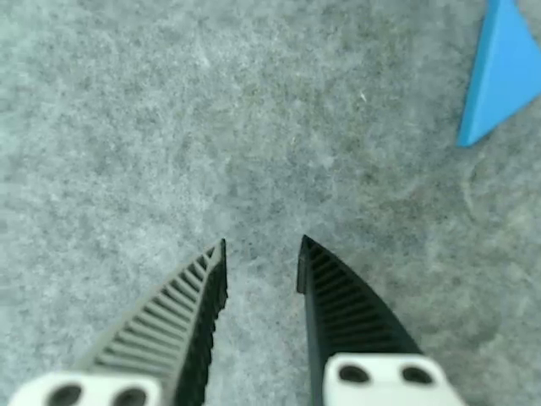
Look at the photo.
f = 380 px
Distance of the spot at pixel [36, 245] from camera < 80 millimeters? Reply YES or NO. NO
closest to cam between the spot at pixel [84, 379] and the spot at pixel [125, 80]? the spot at pixel [84, 379]
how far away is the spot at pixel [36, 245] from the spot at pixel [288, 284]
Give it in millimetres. 91 millimeters
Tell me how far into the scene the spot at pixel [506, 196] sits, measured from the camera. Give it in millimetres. 136 millimeters
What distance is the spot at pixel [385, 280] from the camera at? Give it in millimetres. 140 millimeters
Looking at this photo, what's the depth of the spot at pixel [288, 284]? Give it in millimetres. 141 millimeters
